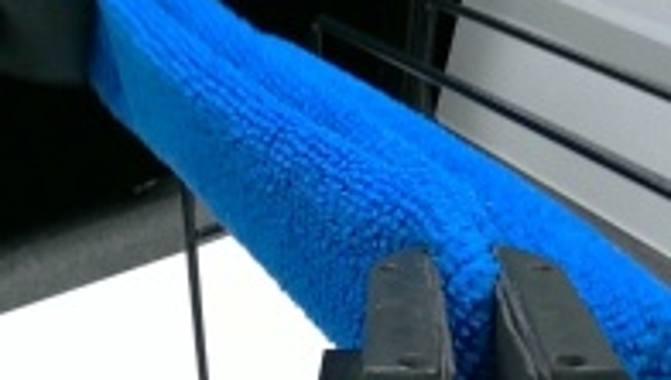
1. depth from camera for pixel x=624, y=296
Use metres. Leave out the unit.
0.095
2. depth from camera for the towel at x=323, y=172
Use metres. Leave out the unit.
0.113
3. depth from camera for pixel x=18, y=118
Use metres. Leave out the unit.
1.465
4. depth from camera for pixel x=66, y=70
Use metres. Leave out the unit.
0.190
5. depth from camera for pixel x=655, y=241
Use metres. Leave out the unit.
1.532
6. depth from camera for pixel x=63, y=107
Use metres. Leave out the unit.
1.506
